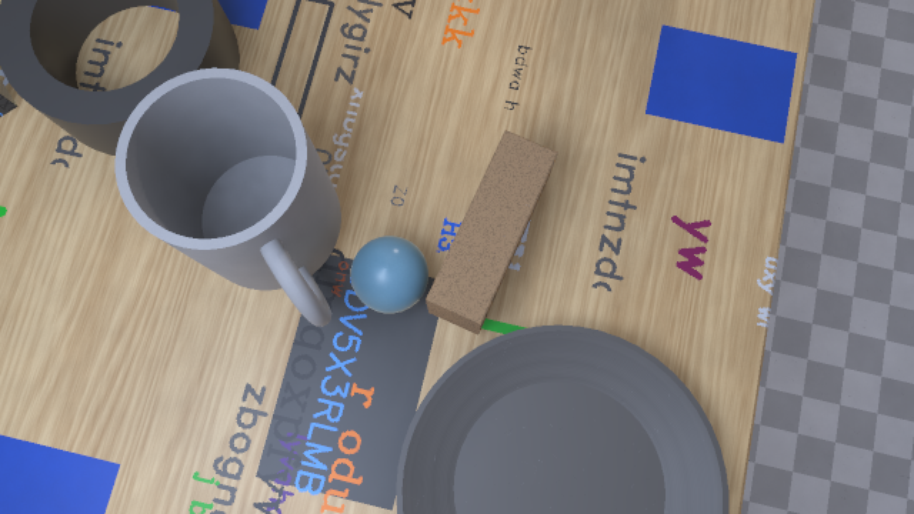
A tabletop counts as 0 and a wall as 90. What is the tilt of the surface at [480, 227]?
about 0°
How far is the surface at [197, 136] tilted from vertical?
about 0°
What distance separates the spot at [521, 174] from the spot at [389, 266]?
about 0.08 m
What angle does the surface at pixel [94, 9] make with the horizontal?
about 90°
